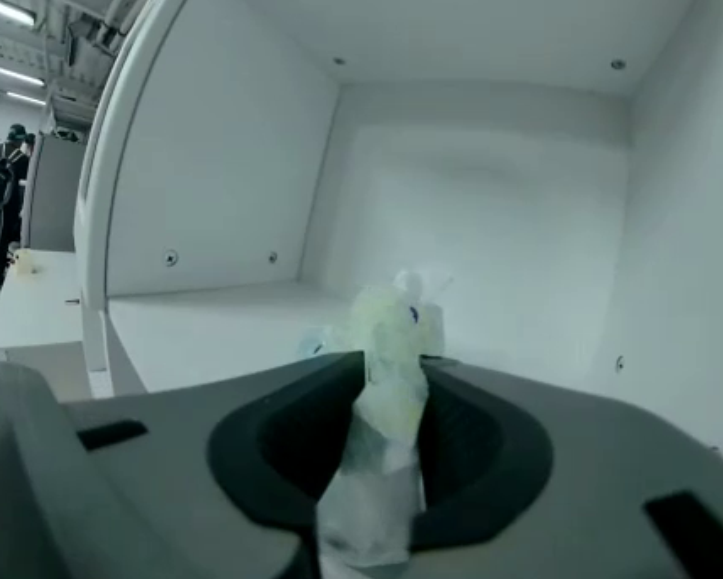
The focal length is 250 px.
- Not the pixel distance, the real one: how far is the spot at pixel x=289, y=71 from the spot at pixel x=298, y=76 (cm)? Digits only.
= 1.5
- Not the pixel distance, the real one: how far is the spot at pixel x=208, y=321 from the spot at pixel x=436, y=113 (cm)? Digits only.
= 31.8
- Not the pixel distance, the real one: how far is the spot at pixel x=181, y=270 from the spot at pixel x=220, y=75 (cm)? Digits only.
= 19.1
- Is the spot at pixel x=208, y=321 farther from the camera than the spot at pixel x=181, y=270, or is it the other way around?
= spot at pixel x=181, y=270
